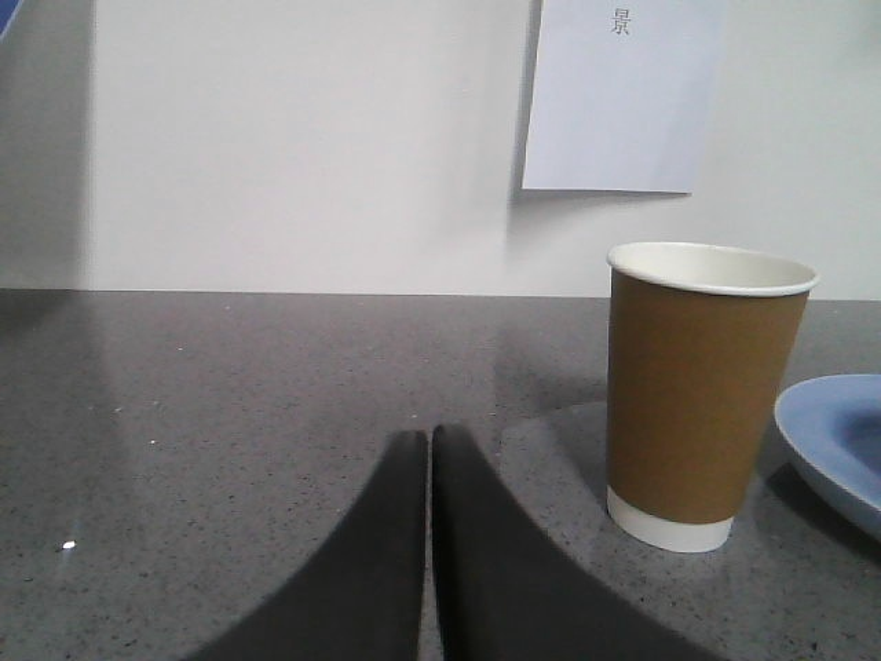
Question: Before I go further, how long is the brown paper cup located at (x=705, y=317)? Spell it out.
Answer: six inches

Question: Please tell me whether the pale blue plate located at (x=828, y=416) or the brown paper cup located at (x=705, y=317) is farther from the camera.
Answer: the pale blue plate

